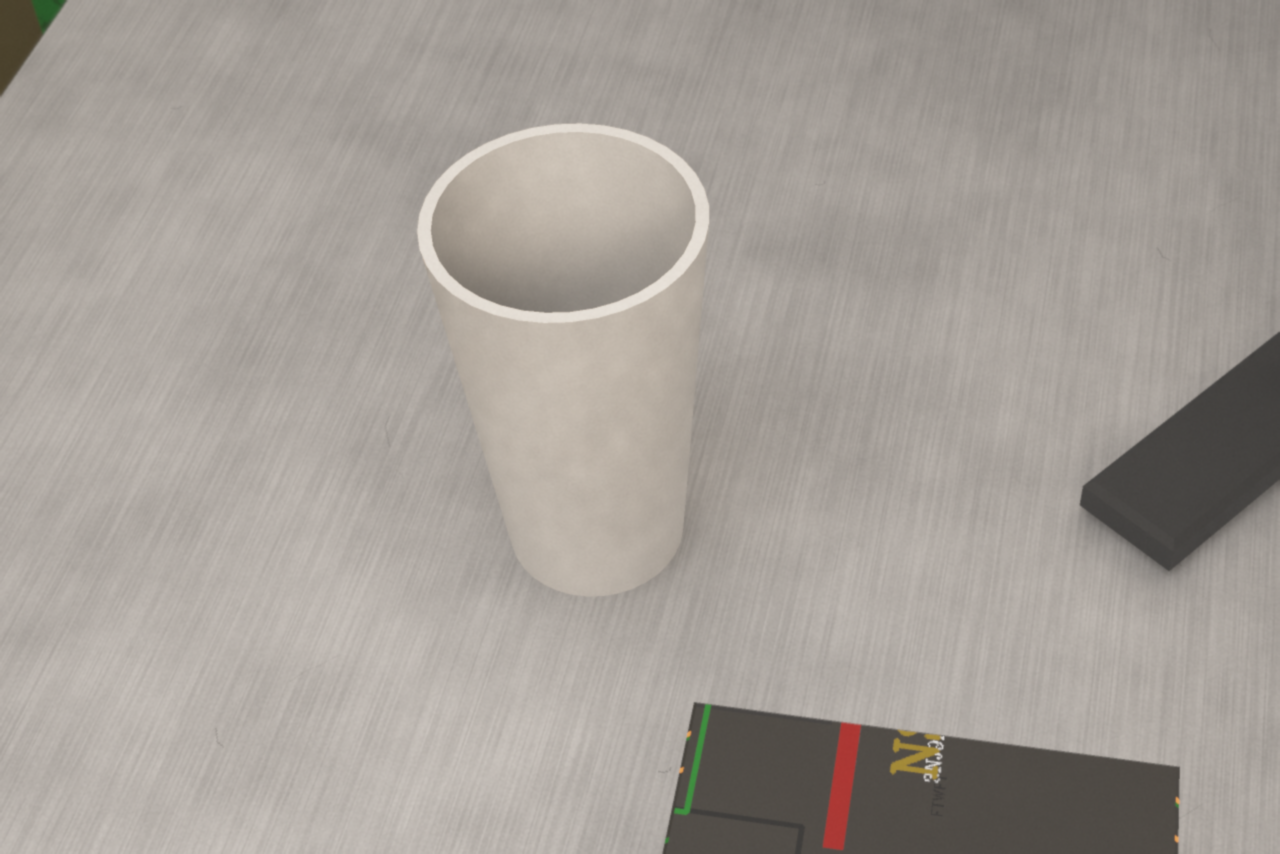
How wide should I open the fingers to get around the cup at (582, 376)?
Answer:
Around 5.8 cm across.
How far off is the cup at (582, 376) from whoever took this picture?
Answer:
I'd estimate 44.6 cm.
